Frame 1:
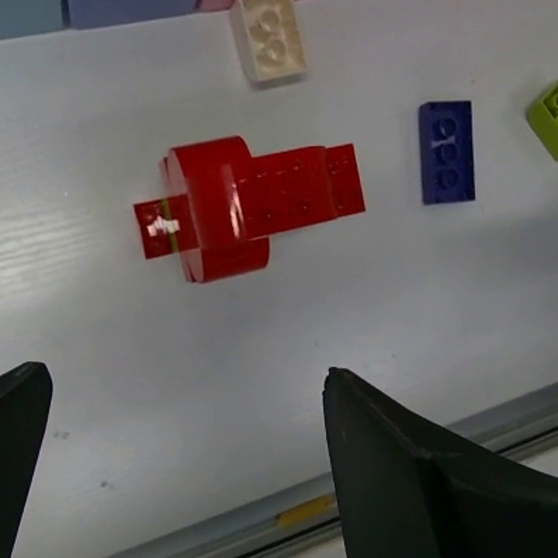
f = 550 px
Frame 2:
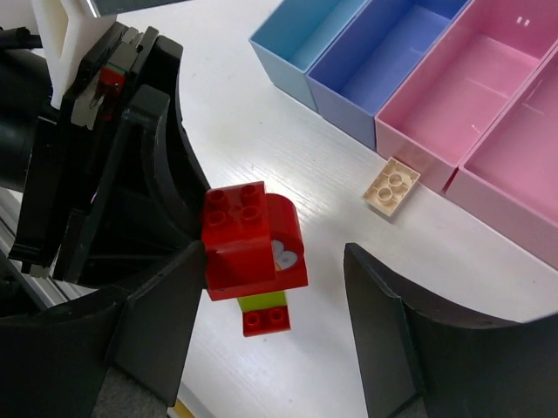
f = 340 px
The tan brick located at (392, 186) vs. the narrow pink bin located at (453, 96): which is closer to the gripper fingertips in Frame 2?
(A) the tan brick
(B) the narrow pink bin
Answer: A
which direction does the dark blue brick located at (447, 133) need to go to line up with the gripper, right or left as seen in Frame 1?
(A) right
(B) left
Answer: B
